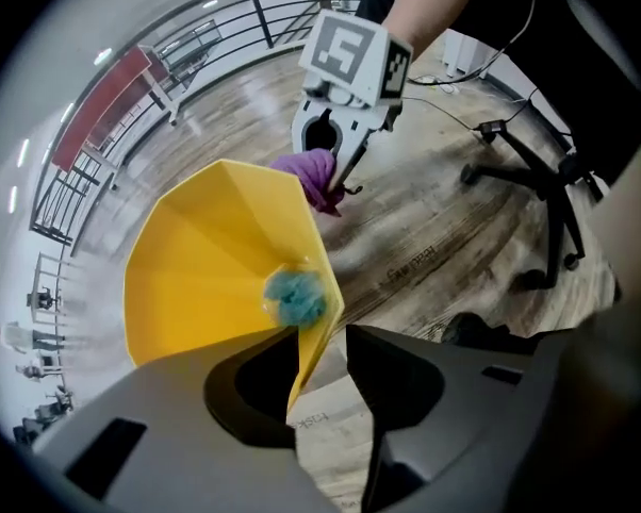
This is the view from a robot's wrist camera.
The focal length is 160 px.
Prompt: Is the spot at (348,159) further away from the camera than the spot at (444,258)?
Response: No.

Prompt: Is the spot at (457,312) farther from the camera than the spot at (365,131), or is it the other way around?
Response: The spot at (457,312).

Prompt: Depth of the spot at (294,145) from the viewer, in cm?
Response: 18.8 centimetres.

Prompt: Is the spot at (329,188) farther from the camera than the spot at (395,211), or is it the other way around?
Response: The spot at (395,211).

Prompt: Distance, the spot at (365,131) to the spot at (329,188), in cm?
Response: 8.0 centimetres.

